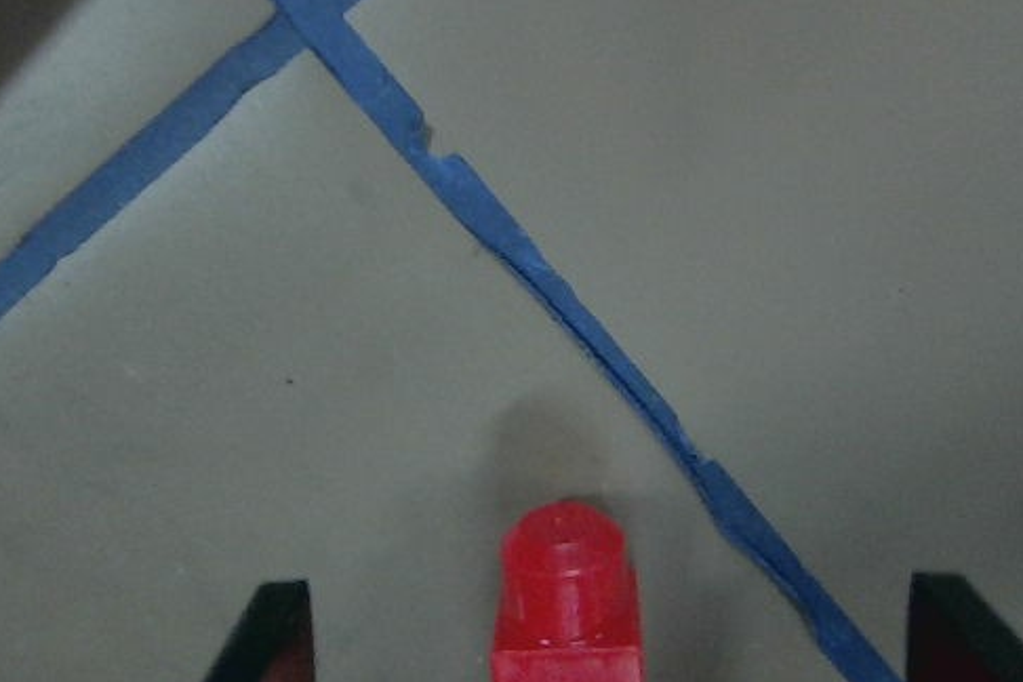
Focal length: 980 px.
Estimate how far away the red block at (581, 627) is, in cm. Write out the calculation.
Actual span ≈ 2.9 cm
Opposite edges: (497, 627), (638, 627)
Apparent span = 638 - 497 = 141 px
Depth = focal length * actual span / apparent span = 980 * 2.9 / 141 = 20.2 cm
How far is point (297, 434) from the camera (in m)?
0.223
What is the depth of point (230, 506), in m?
0.228
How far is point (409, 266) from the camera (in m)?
0.214
